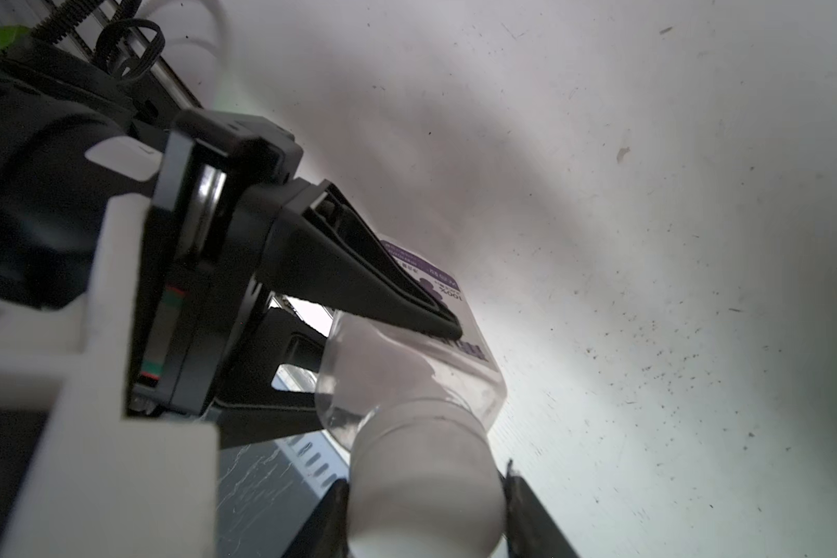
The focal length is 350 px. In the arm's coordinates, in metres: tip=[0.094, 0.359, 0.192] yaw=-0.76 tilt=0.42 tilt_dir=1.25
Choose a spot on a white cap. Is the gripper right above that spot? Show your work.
White cap: pixel (427, 498)
Where the gripper would land: (431, 495)
Gap right in the picture ≈ 0.001 m
Gap up in the picture ≈ 0.008 m
Picture right, in the arm's axes = (cos(yaw), sin(yaw)) = (cos(-0.76), sin(-0.76)) = (0.725, -0.689)
Picture up, in the arm's axes = (-sin(yaw), cos(yaw)) = (0.689, 0.725)
Move = gap right × picture right + gap up × picture up = 0.001 × (0.725, -0.689) + 0.008 × (0.689, 0.725) = (0.006, 0.005) m
Target = tip + move = (0.094, 0.359) + (0.006, 0.005) = (0.100, 0.364) m
Length of the move = √(0.006² + 0.005²) = 0.008 m
Lined up (within 0.02 m)? 0.008 < 0.02, so yes
